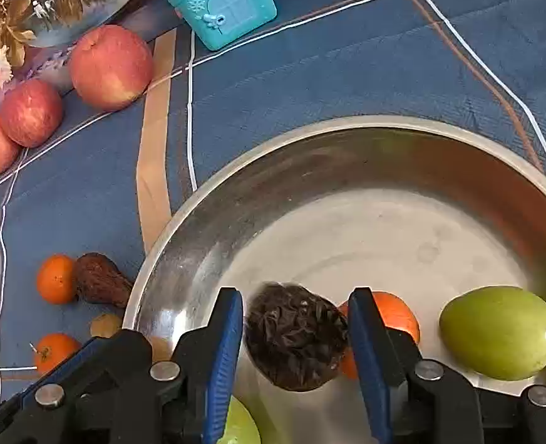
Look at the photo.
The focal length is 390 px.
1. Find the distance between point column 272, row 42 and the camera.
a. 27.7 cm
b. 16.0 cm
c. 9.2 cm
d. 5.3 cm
a.
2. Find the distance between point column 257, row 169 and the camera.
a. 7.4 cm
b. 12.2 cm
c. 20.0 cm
c.
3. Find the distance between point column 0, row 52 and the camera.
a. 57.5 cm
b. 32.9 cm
b.
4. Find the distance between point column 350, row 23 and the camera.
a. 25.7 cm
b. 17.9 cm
a.
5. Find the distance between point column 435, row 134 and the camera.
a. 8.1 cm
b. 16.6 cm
b.
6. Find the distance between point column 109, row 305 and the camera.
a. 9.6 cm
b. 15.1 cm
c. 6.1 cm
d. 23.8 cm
d.
